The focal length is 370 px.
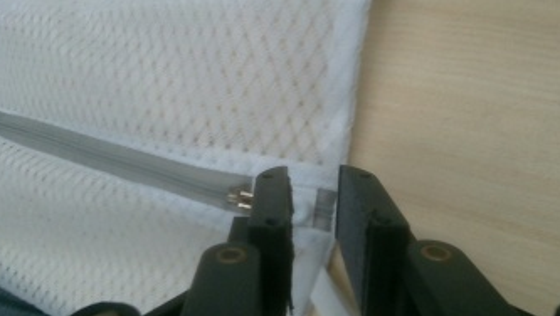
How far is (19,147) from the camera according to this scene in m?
0.223

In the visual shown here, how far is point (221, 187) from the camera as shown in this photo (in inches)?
6.39

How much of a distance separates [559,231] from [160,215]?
6.25 inches

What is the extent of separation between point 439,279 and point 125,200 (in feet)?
0.530

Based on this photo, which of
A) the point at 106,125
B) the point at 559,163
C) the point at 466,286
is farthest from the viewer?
the point at 106,125

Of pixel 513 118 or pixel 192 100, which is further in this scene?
pixel 192 100

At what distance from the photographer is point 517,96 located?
124 millimetres

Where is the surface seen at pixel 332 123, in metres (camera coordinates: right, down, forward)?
(0.020, -0.013, 0.139)

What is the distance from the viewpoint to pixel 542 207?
11.8cm

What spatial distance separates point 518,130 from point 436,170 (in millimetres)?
29

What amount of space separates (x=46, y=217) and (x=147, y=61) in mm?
108

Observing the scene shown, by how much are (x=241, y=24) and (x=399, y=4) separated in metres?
0.068

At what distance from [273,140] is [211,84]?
42 millimetres

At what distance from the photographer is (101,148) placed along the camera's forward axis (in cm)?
19.5

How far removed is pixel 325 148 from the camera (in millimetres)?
139

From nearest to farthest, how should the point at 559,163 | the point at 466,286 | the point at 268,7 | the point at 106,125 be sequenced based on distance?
1. the point at 466,286
2. the point at 559,163
3. the point at 268,7
4. the point at 106,125

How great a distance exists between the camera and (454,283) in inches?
2.39

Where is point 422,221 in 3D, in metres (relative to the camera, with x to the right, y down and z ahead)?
(0.052, 0.023, 0.131)

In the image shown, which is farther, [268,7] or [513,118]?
[268,7]

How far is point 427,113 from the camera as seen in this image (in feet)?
0.441

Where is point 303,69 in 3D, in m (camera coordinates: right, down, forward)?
(0.010, -0.036, 0.151)

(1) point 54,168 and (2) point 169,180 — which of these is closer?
(2) point 169,180

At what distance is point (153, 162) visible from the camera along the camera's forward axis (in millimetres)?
179
